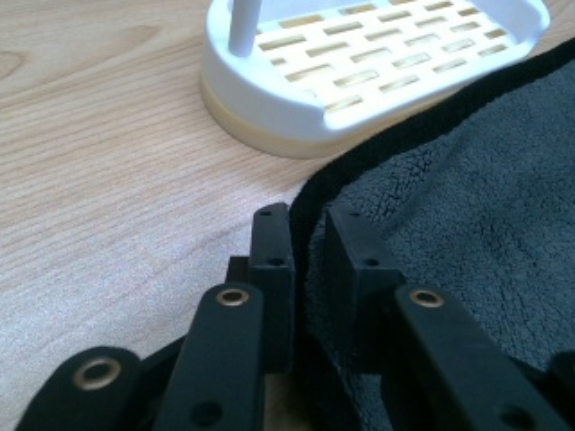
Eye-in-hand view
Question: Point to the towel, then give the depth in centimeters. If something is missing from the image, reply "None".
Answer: (516, 196), 13.6 centimetres

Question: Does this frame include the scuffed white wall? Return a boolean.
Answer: false

